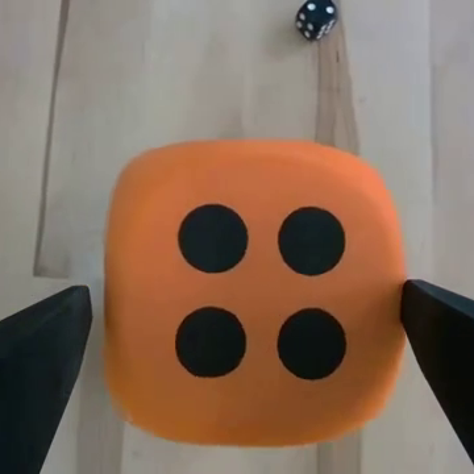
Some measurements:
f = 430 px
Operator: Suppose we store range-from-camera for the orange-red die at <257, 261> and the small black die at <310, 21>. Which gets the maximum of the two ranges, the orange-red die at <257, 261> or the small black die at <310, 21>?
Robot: the small black die
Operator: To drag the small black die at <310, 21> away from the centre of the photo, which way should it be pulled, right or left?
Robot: right
